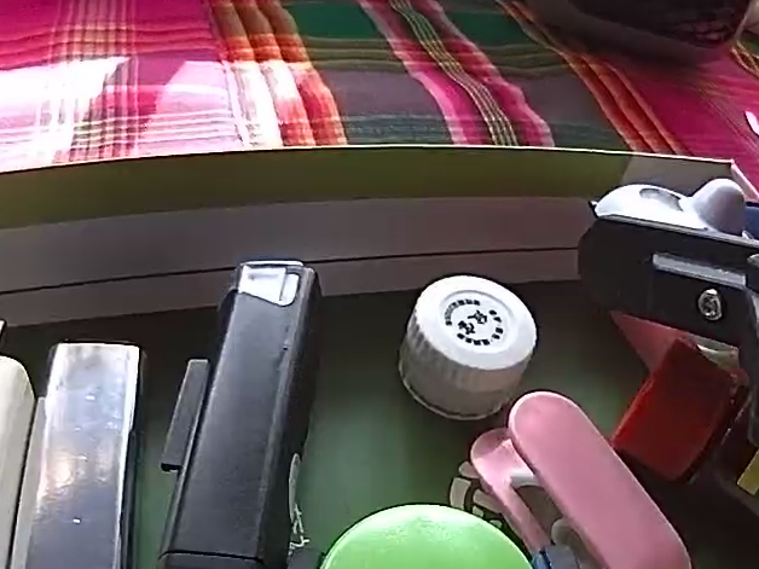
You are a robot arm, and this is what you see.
Prompt: Poking the pink clip so it drifts away from the white round cap at (468, 331): left or right side, as the camera sees it?
Response: left

Prompt: Is pulling the silver bar to the right in the photo a way to move it away from the pink clip?
Response: no

Prompt: Pulling a blind down over this picture from the top, which disappears first: the white round cap at (468, 331) or the silver bar?
Response: the white round cap

Prompt: Which way, left or right in the camera view, would the silver bar need to slide to close the horizontal gap with the white round cap at (468, 331)?
Response: right

